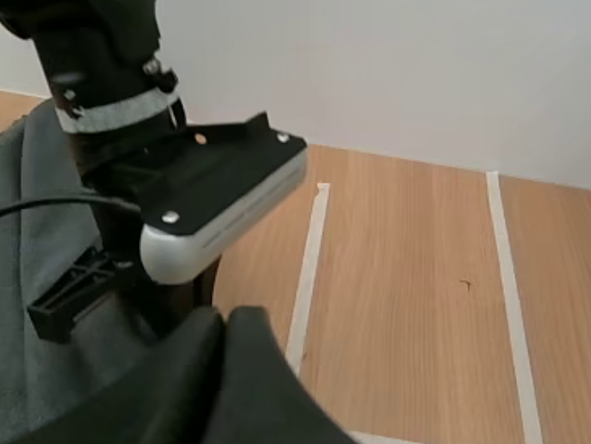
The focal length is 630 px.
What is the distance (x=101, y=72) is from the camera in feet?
0.987

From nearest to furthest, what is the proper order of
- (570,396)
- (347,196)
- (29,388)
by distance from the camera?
(29,388), (570,396), (347,196)

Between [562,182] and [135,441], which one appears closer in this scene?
[135,441]

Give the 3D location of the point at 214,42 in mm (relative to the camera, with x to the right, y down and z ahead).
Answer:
(-75, -165, 567)

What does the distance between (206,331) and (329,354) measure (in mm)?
360

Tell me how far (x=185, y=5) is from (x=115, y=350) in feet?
1.000

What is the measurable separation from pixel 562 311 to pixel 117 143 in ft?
1.219

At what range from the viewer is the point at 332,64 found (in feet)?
1.852

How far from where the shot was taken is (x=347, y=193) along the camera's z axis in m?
0.581

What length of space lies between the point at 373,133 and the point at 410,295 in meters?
0.184

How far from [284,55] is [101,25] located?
295 millimetres

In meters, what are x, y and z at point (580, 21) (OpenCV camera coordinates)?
(0.237, -0.166, 0.504)

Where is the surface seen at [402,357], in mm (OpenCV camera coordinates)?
(76, 96, 457)

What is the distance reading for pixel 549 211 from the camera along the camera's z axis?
58.9 centimetres

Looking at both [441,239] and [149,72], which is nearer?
[149,72]

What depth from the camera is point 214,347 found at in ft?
0.330

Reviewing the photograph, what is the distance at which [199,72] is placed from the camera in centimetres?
59.2

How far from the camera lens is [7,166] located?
1.818 ft

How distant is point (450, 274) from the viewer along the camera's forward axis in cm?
52.0

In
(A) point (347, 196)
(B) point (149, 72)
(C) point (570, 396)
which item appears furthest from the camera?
(A) point (347, 196)

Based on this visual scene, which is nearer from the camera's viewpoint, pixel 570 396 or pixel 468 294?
pixel 570 396

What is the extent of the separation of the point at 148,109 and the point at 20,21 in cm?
7.2

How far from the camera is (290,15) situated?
53.6 cm
